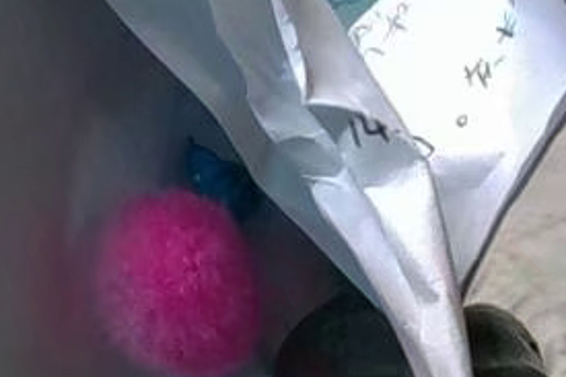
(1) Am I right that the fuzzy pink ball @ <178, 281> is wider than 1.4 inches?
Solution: no
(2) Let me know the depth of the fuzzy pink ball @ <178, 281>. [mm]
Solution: Roughly 99 millimeters.
